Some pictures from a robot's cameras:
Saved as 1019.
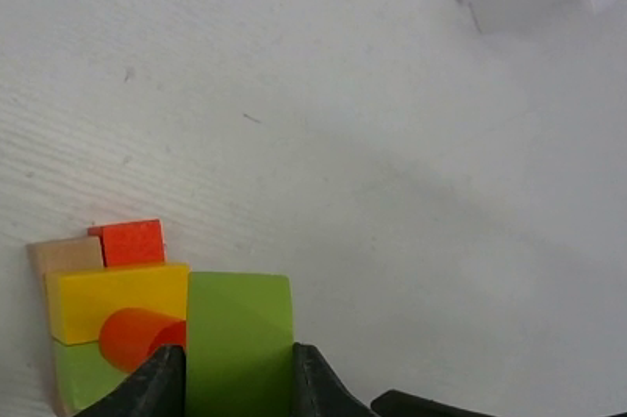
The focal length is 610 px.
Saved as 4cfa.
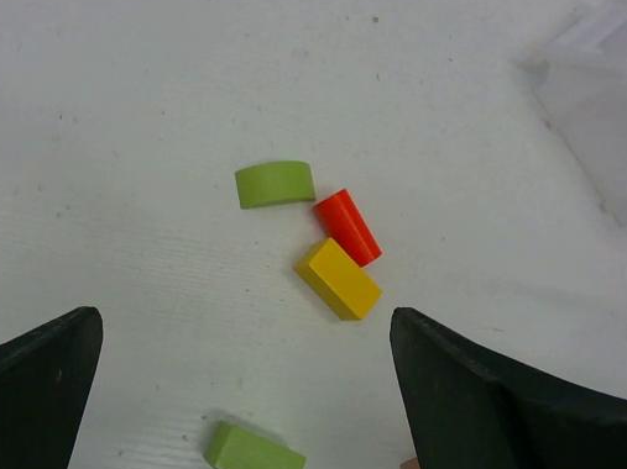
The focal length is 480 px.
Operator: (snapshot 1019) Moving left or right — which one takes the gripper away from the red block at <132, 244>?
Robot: Right
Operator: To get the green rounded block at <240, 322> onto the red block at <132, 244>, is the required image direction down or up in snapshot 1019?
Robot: Up
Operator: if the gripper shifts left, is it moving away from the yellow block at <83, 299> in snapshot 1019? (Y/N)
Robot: N
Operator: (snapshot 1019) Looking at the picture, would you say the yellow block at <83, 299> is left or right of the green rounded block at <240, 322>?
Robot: Left
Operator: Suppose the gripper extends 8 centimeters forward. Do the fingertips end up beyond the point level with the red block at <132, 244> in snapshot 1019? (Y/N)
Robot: N
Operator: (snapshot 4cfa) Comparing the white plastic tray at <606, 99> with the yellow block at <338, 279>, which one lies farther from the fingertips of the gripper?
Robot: The white plastic tray
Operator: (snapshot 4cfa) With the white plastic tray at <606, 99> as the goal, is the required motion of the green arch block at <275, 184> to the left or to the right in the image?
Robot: Right
